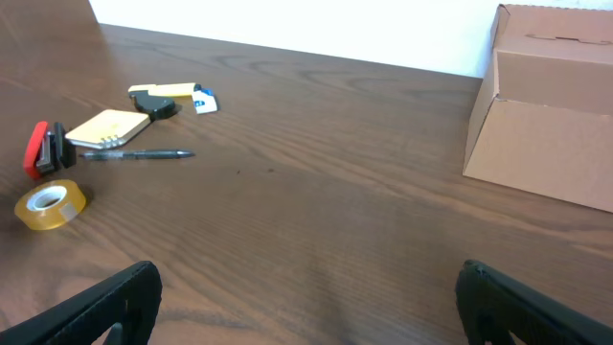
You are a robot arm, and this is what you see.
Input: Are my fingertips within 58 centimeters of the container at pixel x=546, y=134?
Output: yes
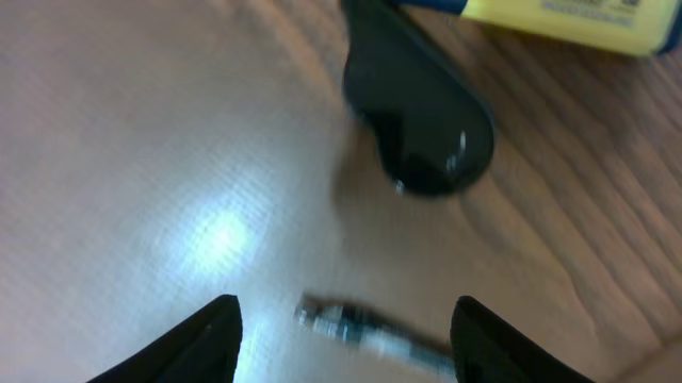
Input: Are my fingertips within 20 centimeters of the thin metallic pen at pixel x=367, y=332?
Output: yes
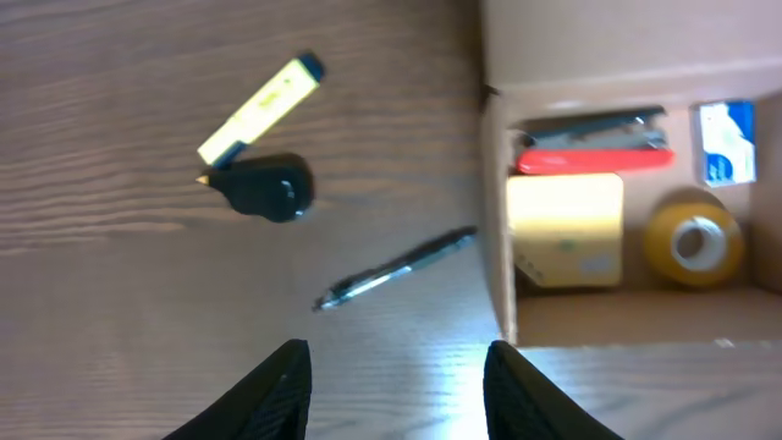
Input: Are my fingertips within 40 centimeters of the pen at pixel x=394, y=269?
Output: yes
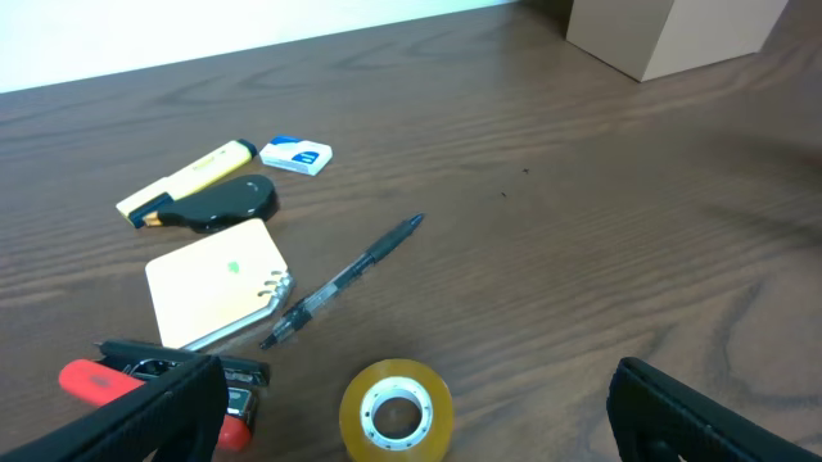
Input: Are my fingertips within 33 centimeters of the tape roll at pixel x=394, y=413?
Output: yes
